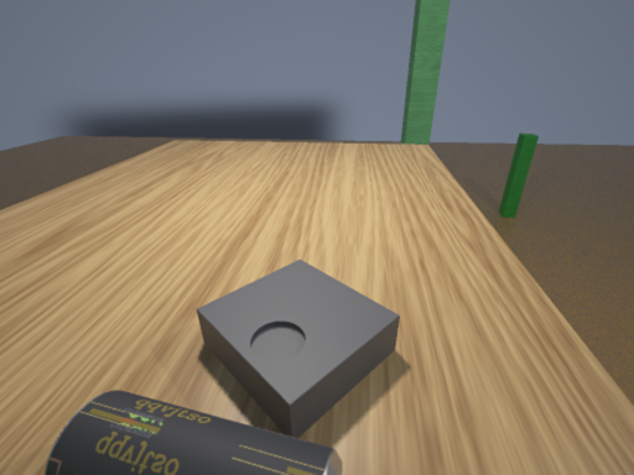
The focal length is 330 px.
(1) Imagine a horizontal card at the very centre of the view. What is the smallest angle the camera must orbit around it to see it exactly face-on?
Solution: ~62 degrees
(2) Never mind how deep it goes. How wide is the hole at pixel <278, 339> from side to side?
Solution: ~1.5 inches
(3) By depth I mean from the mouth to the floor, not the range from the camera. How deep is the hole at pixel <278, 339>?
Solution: ~0.2 inches
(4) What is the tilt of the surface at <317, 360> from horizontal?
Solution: ~0 degrees
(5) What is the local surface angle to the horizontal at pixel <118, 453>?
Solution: ~23 degrees
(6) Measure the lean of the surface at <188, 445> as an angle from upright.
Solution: ~89 degrees
